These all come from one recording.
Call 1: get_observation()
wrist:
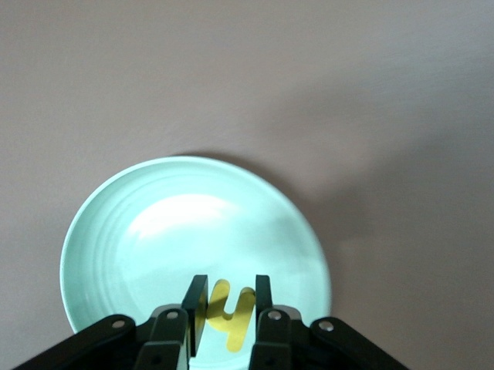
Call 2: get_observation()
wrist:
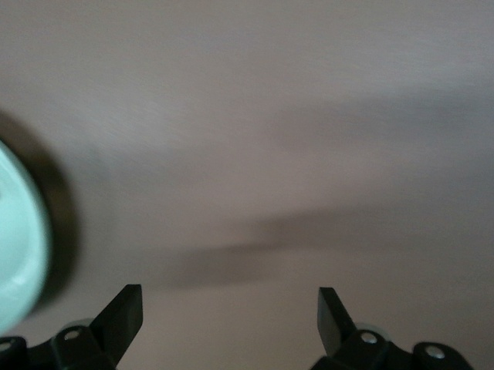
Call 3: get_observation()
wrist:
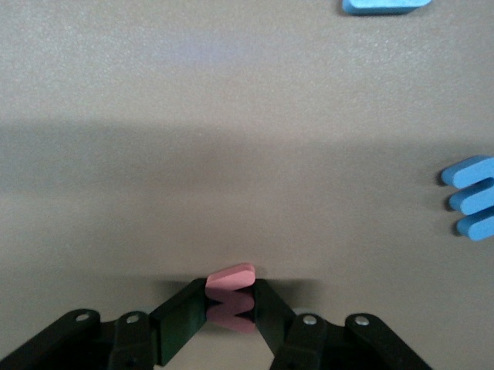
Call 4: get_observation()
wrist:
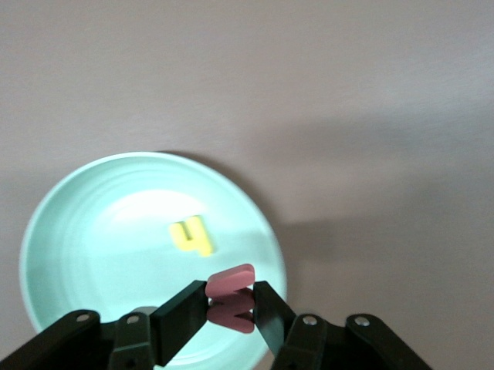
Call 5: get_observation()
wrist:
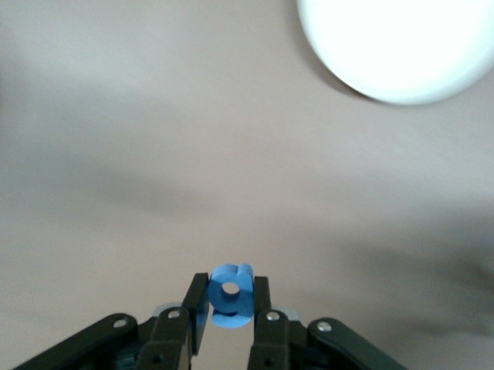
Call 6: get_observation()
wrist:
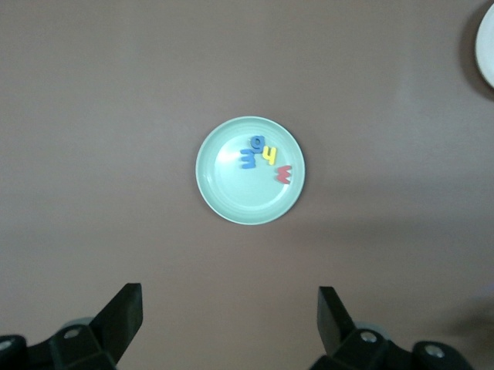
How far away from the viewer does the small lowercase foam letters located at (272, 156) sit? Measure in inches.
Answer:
~22.0 inches
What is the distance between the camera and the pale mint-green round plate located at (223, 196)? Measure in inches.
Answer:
~22.6 inches
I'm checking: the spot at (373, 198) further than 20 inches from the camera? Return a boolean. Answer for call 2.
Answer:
false
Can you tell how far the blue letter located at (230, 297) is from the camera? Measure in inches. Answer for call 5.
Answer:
~5.9 inches
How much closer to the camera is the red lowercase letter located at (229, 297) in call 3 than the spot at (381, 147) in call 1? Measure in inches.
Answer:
2.8 inches
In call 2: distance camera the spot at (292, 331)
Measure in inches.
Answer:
~9.8 inches
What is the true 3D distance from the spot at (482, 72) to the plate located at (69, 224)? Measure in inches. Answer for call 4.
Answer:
~13.0 inches
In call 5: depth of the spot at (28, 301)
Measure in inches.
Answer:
~14.6 inches
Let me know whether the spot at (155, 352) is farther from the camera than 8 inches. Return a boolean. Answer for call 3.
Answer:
false
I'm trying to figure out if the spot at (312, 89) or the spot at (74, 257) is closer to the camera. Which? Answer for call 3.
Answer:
the spot at (312, 89)
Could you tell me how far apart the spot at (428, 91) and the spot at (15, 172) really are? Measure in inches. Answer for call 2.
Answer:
~11.4 inches
